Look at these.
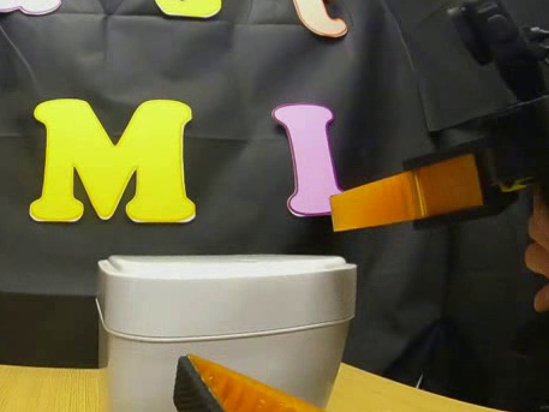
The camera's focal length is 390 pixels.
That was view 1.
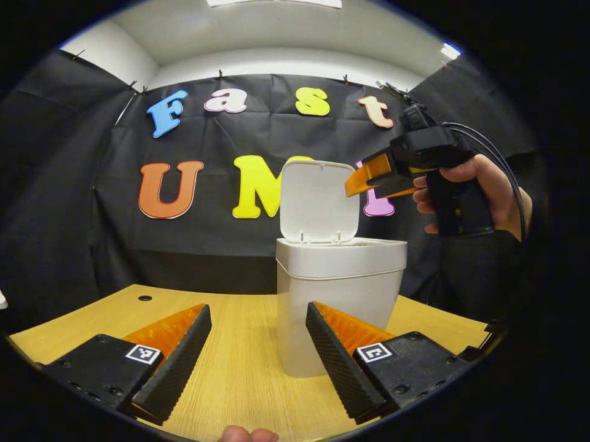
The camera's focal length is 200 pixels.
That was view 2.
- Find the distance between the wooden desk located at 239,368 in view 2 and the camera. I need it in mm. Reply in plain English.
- The scene depth at the wooden desk located at 239,368 in view 2 is 254 mm.
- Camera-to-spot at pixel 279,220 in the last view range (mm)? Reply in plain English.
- The depth of the spot at pixel 279,220 in the last view is 723 mm.
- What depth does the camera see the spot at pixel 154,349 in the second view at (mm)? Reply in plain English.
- From where the picture was taken, the spot at pixel 154,349 in the second view is about 54 mm away.
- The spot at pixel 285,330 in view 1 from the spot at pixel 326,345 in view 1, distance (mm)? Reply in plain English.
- The spot at pixel 285,330 in view 1 and the spot at pixel 326,345 in view 1 are 41 mm apart.
